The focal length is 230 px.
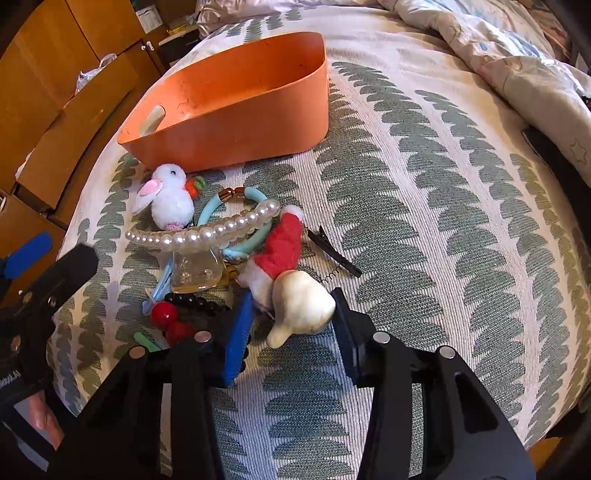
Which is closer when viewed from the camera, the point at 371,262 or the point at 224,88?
the point at 371,262

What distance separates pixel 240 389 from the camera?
0.11 metres

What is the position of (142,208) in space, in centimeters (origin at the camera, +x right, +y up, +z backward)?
(-11.3, 2.2, -14.7)

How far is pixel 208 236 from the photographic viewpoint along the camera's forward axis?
121 millimetres

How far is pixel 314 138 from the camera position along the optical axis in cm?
16.0

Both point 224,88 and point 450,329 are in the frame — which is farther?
point 224,88

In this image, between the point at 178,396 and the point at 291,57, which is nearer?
the point at 178,396

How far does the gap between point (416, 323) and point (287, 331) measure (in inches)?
2.82

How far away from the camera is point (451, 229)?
120 millimetres

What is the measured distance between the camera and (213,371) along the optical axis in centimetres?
6.0

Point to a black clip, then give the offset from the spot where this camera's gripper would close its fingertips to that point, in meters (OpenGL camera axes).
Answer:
(334, 257), offset (0.023, 0.025, 0.002)

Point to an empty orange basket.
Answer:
[236, 122]

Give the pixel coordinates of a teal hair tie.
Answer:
(238, 192)

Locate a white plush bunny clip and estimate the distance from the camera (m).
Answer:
(167, 199), 0.151 m

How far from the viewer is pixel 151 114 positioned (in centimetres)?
20.0

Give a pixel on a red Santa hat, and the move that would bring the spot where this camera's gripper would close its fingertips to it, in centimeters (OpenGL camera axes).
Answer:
(284, 245), offset (-0.5, 3.2, 0.4)

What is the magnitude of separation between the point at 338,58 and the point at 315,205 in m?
0.25

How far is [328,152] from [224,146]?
78 mm

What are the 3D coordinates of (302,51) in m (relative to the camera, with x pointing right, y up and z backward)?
(0.012, 0.197, -0.183)

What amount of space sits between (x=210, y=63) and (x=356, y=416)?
13.77 inches

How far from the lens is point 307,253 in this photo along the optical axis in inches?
5.42

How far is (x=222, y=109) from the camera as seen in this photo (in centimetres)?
11.9
